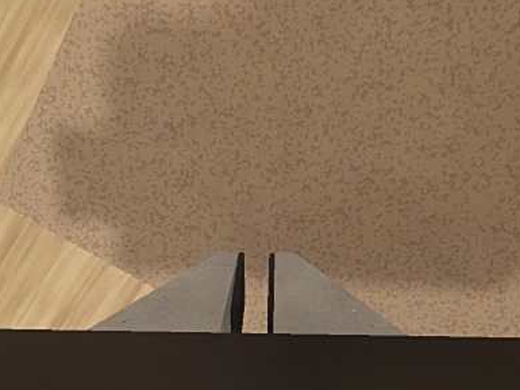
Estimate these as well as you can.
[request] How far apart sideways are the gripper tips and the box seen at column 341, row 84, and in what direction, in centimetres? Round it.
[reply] Right 2 cm
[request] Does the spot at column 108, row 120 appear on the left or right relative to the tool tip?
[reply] Left
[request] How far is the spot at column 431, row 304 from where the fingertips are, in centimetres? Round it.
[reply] 5 cm
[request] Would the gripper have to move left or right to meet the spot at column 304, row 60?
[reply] Right
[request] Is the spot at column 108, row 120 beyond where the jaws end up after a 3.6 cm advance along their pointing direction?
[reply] No
